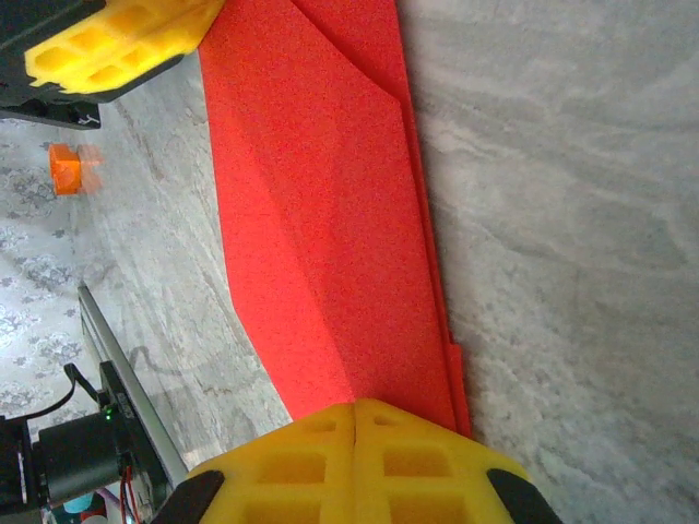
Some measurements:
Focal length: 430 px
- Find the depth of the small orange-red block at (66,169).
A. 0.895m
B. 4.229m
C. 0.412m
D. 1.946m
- C
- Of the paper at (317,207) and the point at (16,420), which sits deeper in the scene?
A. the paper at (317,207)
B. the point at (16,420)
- B
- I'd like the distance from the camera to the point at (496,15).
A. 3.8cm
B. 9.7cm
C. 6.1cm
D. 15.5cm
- C
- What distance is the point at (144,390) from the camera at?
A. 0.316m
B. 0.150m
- A
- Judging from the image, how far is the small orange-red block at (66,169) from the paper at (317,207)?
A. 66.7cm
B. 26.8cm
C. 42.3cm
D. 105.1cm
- C
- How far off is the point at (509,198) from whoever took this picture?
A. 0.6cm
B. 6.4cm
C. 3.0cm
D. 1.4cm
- B
